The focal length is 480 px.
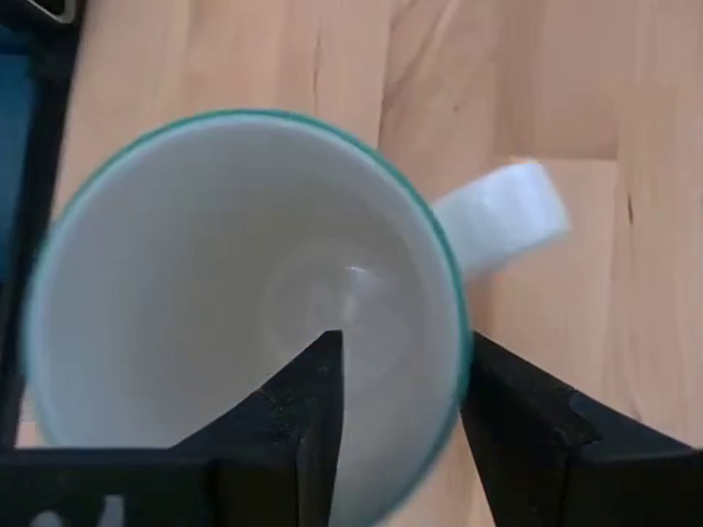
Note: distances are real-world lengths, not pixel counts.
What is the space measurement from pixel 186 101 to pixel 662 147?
0.642 ft

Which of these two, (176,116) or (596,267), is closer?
(596,267)

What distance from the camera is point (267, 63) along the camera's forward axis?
0.681ft

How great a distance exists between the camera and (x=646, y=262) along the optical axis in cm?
17.1

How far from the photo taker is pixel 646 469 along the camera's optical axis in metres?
0.05

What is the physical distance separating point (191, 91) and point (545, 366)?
18.8 cm

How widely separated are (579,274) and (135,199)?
0.15 meters

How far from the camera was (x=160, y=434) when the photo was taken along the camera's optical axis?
0.340 feet

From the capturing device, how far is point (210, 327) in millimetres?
122

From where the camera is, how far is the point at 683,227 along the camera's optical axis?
170 mm

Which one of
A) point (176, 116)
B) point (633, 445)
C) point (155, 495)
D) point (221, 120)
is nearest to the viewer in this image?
point (155, 495)

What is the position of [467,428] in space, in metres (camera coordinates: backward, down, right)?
(-0.096, 0.034, 0.024)

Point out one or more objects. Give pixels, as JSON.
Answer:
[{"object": "white handle", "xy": [503, 220]}, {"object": "blue-patterned mug", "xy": [246, 278]}]

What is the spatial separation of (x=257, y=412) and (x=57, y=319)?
0.165ft

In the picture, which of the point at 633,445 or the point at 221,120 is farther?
the point at 221,120

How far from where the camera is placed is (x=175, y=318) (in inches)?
4.44

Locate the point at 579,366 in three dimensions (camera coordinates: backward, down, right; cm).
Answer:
(-17.2, 3.8, 8.4)

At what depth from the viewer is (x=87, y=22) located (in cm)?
22.8
